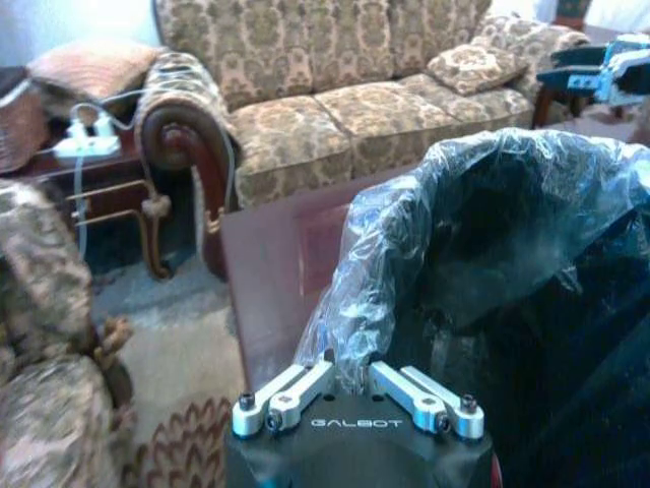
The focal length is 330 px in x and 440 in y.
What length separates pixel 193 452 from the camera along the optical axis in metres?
1.09

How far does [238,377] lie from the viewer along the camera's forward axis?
127.9 centimetres

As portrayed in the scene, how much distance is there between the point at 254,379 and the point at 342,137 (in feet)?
3.61

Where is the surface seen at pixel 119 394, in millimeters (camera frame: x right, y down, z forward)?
(-663, 352, 1038)

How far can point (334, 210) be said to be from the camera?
1049 millimetres

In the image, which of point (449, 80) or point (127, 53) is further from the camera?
point (449, 80)

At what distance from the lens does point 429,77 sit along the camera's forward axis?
2.07 metres

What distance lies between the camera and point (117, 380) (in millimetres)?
1050

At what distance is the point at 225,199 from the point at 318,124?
20.70 inches

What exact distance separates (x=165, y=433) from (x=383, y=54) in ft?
6.21

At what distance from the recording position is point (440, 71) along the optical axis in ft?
6.53

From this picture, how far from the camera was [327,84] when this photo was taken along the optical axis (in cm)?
198.1

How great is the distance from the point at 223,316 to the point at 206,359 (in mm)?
186

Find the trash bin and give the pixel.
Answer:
(528, 295)

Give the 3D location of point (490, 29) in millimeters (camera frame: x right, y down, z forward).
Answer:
(1040, -1045, 2119)

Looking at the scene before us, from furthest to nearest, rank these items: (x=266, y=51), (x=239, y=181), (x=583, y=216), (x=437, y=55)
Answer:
(x=437, y=55) > (x=266, y=51) > (x=239, y=181) > (x=583, y=216)

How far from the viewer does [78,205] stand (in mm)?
1338

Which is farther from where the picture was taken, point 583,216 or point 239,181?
point 239,181
